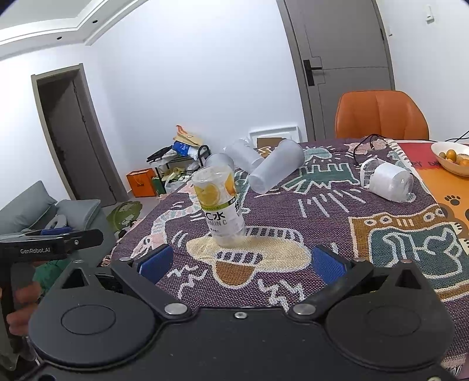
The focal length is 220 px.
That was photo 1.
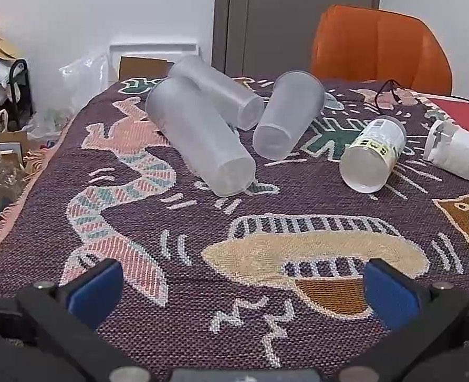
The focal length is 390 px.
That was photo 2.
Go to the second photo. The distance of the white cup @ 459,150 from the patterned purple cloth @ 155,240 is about 0.42 metres.
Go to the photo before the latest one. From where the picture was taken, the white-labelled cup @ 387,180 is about 0.33 metres away.
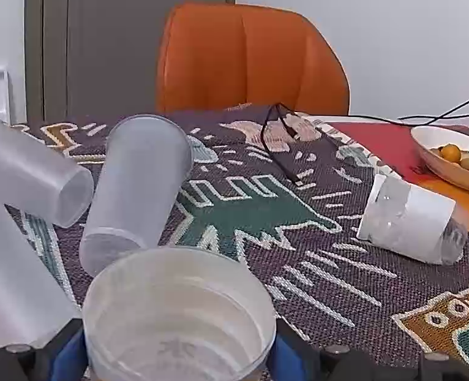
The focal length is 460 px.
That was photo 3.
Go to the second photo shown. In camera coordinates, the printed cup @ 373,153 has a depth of 0.42 metres.
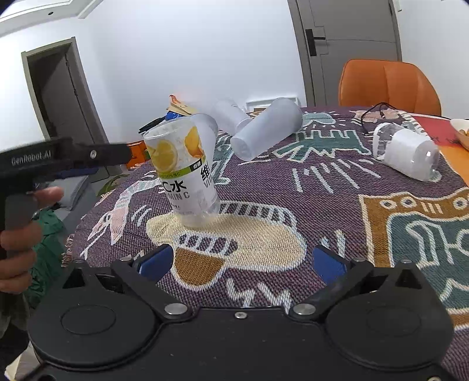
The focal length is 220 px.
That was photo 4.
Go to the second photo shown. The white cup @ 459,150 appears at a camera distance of 0.48 metres.
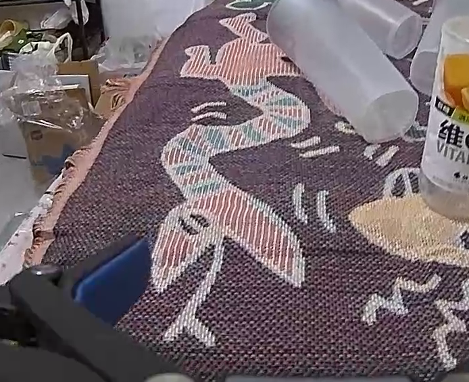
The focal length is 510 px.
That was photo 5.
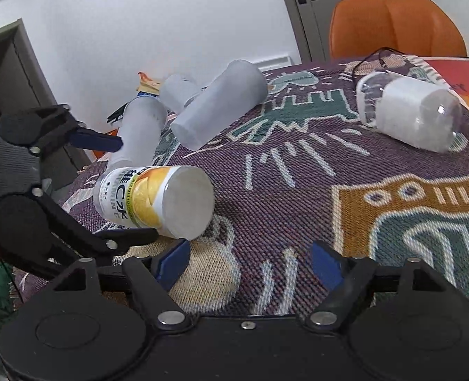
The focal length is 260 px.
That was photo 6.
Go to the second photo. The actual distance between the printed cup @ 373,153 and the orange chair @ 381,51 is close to 0.78 metres.
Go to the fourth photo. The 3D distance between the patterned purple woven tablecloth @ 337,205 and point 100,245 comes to 0.34 metres.
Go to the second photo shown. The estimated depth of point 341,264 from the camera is 0.35 metres.
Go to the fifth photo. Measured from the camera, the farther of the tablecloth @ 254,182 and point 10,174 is point 10,174.
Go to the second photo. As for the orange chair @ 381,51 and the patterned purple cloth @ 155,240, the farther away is the orange chair.
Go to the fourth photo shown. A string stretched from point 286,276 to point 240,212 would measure 0.11 metres.
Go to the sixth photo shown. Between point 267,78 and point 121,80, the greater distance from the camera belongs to point 121,80.
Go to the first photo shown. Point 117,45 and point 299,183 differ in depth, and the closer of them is point 299,183.
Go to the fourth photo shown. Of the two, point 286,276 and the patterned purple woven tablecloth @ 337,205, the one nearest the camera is point 286,276.
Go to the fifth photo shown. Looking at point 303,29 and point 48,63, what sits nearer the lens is point 303,29.
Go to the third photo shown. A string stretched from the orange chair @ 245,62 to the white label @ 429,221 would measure 0.69 metres.
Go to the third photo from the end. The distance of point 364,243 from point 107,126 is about 3.05 metres.
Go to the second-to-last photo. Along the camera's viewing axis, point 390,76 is 0.38 metres out.
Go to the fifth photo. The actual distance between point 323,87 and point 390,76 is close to 0.07 metres.
